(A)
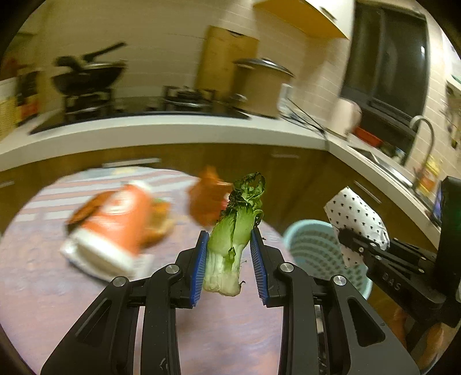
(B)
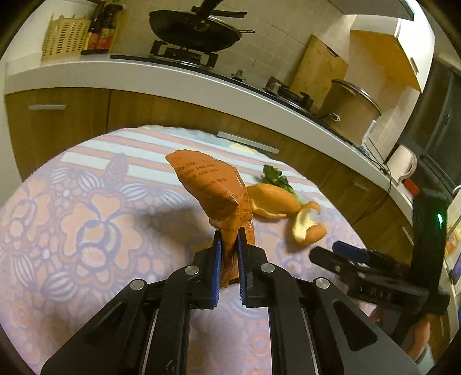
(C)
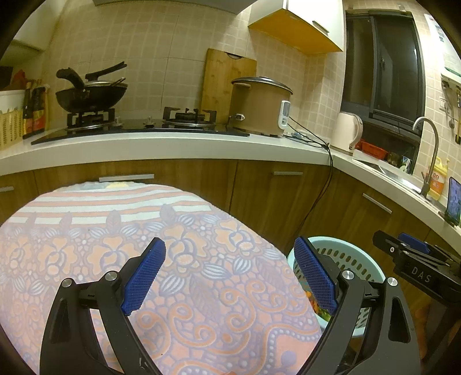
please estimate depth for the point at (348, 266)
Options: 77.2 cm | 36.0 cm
36.0 cm
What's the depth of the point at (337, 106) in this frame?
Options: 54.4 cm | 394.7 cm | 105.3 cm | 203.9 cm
105.3 cm
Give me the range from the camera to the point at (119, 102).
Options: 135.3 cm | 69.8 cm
69.8 cm
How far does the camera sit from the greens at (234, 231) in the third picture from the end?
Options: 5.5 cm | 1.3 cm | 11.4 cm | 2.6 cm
11.4 cm
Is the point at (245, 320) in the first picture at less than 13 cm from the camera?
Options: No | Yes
No
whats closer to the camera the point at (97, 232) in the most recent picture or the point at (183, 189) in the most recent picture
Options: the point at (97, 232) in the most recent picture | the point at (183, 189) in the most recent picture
the point at (97, 232) in the most recent picture
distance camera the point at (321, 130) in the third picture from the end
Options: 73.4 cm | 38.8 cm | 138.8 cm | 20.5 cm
73.4 cm
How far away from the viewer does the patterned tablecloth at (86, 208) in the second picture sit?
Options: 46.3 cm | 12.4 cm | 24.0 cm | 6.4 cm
12.4 cm
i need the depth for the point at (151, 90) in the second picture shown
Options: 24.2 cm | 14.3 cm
24.2 cm
